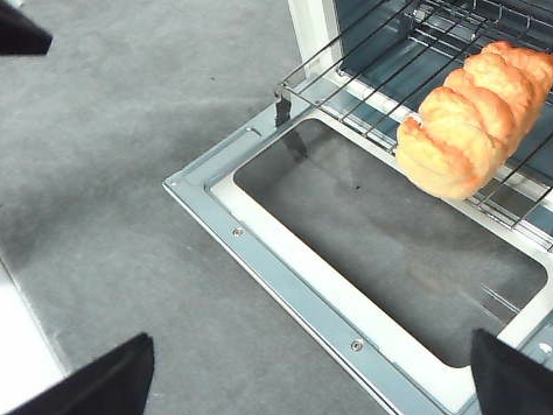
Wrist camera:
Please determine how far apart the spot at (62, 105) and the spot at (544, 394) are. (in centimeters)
About 58.2 cm.

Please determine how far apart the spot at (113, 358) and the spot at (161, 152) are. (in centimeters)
About 41.0 cm.

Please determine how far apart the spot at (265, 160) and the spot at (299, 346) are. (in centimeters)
About 17.9 cm.

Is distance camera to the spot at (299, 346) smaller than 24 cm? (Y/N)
N.

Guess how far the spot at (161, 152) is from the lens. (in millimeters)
About 502 mm.

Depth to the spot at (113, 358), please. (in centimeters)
About 10.8 cm.

